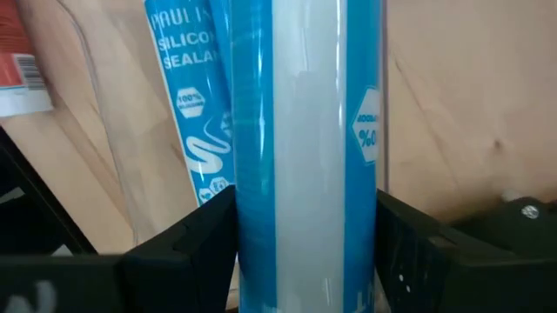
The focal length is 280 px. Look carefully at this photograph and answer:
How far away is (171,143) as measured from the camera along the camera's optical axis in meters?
0.27

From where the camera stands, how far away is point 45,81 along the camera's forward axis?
0.905 ft

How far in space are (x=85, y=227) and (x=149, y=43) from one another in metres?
0.23

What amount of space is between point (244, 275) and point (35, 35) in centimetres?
32.0

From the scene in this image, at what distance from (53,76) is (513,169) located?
41.4cm

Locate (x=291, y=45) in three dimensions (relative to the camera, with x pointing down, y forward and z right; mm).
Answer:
(-26, 67, 4)

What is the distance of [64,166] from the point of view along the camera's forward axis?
30.4 centimetres

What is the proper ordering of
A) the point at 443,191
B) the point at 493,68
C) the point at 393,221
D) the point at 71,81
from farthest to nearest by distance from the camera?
the point at 71,81, the point at 443,191, the point at 493,68, the point at 393,221

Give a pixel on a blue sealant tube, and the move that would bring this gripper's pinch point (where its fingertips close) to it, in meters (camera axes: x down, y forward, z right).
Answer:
[304, 130], offset (-0.025, -0.039, -0.004)

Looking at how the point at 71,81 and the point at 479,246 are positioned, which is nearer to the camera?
the point at 479,246

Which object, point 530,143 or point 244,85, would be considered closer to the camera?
point 244,85

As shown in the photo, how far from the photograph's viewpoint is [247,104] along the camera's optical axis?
73mm

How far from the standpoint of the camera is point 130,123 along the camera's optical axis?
0.27 metres

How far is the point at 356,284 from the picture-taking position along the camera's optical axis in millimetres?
79

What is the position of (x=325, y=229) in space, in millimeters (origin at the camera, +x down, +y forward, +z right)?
(19, 73, 13)

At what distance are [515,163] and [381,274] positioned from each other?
0.19m

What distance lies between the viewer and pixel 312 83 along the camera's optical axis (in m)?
0.07

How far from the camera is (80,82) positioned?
0.881 ft
